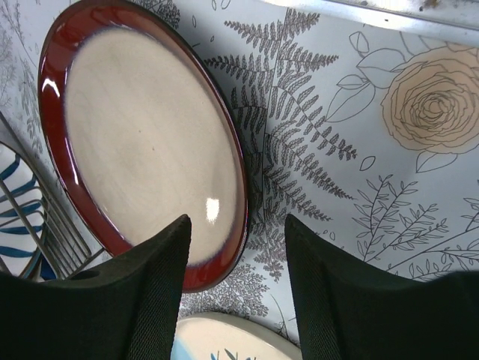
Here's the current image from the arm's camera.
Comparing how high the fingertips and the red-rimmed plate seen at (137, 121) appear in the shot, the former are lower.
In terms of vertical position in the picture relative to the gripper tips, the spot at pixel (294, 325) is further down.
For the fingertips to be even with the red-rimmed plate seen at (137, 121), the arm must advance 7.8cm.
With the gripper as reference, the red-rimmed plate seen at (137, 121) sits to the left.
